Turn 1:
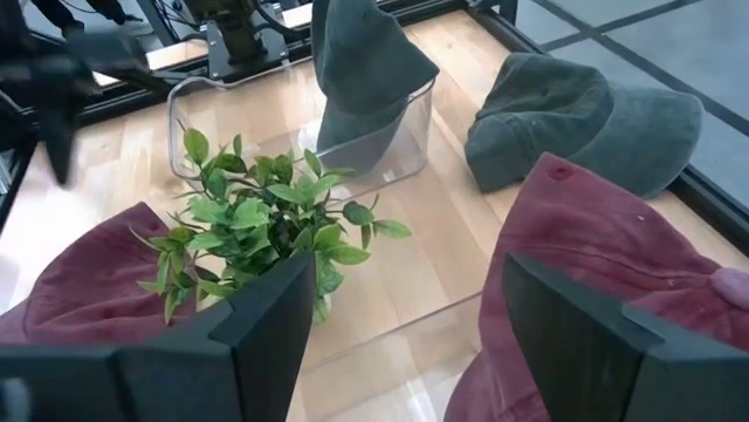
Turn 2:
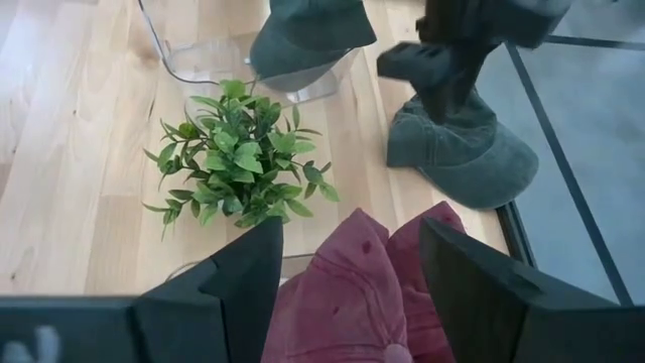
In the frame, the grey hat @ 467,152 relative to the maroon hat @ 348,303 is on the right.
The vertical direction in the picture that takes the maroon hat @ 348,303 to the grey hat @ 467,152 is up.
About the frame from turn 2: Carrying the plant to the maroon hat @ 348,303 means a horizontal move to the right in the frame.
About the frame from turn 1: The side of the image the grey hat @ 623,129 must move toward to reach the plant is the left.
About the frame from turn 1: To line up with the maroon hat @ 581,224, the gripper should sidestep right.
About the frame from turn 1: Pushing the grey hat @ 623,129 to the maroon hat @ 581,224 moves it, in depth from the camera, closer
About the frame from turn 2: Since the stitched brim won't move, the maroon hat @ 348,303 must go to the right in the image to meet it.
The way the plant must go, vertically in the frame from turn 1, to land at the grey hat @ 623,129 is up.
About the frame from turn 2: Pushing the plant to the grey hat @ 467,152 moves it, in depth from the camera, farther
